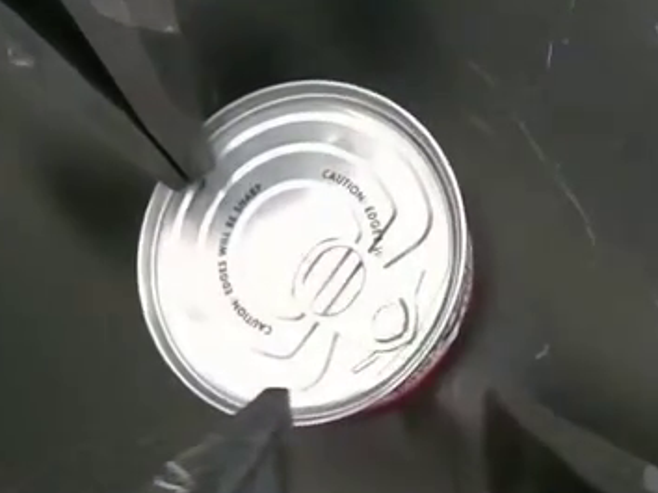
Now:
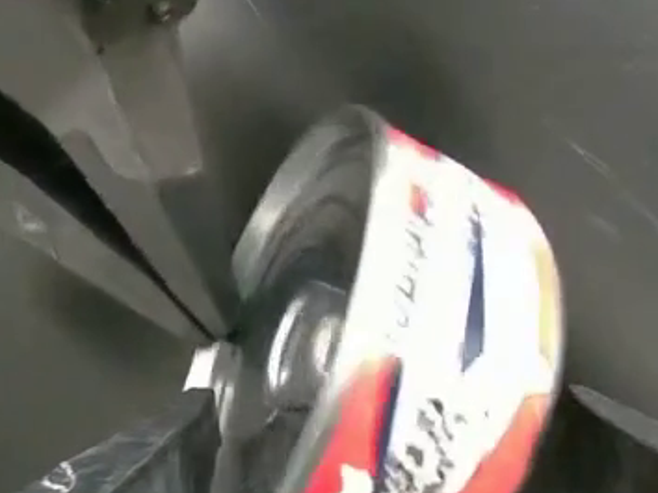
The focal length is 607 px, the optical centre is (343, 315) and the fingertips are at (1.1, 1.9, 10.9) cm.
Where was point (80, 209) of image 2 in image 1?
[69, 50]
